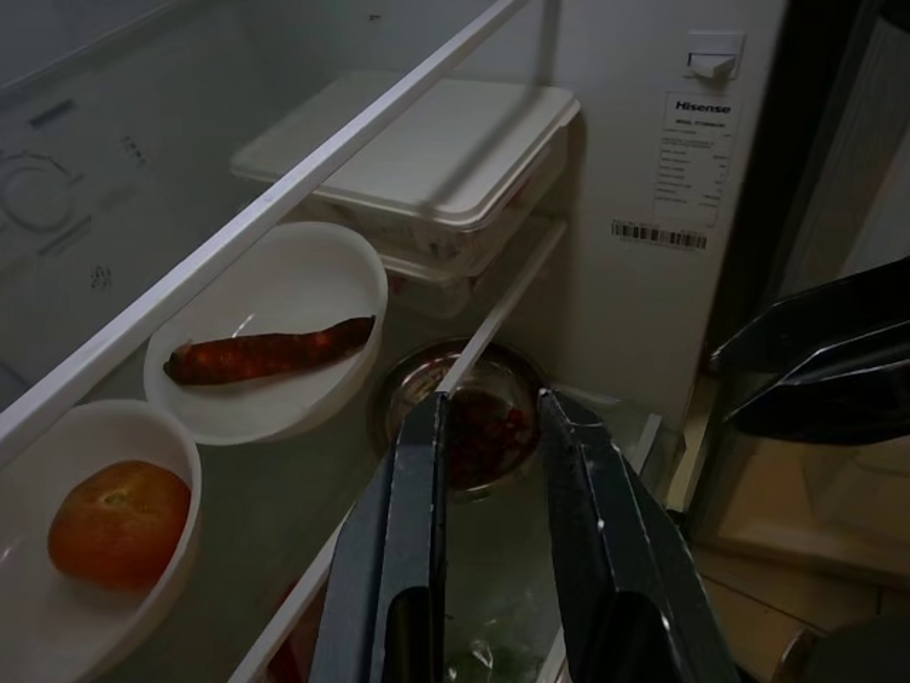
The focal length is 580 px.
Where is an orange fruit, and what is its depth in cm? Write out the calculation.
Location: (115, 532)
Endpoints: (61, 503), (177, 542)
Apparent size = sqrt((177 - 61)^2 + (542 - 503)^2) = 122 px
Actual size: about 6.0 cm
Distance = focal length * actual size / apparent size = 580 * 6.0 / 122 = 28.5 cm
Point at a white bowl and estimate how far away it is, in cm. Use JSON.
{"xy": [67, 629], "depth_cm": 26.2}
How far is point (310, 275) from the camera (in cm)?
37.2
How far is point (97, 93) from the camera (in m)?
0.394
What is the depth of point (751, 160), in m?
0.378
